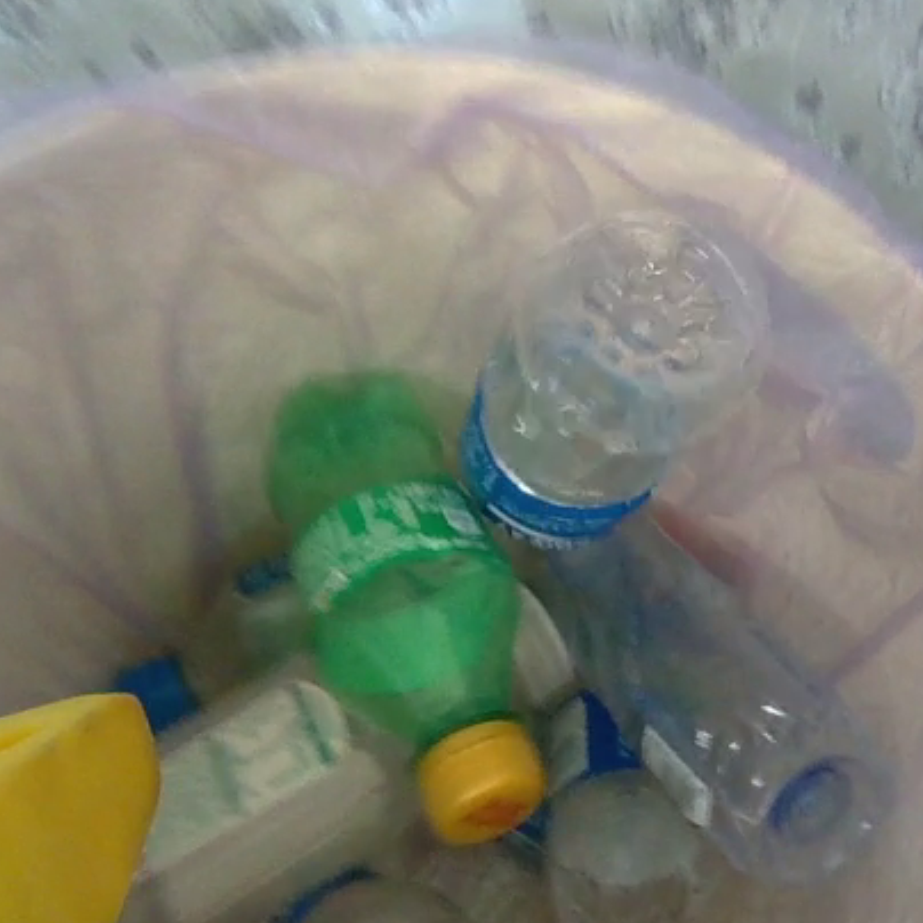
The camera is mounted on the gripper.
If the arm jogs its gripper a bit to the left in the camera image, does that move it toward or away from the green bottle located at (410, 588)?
Toward.
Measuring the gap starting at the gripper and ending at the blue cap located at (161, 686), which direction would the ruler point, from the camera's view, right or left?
Left.
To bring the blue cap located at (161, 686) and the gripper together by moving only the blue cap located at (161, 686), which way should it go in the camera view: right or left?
Right.
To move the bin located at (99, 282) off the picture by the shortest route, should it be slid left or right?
Left.
